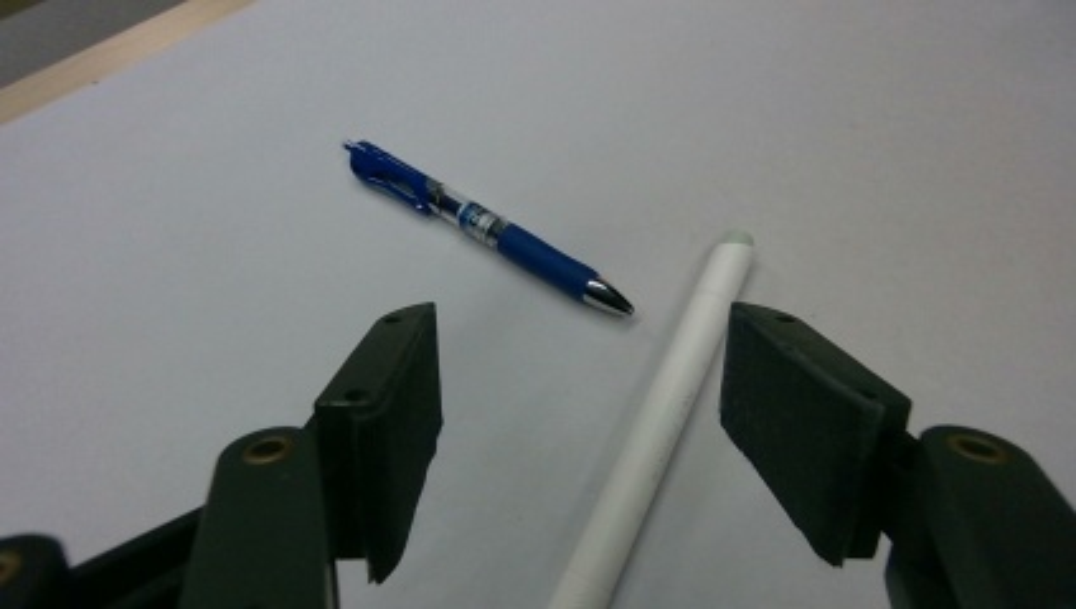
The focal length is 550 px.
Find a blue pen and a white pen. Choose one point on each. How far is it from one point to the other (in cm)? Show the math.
Blue pen: at (491, 229), depth ≈ 20.0 cm
White pen: at (661, 419), depth ≈ 15.7 cm
Offset across the image ≈ 8.0 cm
Depth offset = 20.0 − 15.7 = 4.3 cm
Distance = √(offset across the image² + depth offset²) = √(8.0² + 4.3²) = 9.1 cm
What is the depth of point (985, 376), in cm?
15.9
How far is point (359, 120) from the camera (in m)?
0.26
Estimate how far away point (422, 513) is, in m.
0.16
